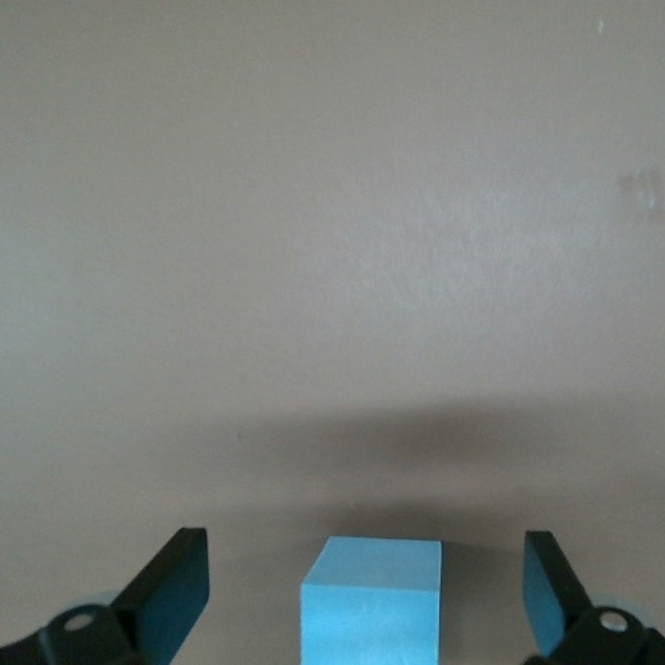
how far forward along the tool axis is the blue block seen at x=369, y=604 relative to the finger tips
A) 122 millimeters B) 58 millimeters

B

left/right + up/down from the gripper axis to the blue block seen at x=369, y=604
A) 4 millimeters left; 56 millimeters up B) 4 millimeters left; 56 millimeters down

B

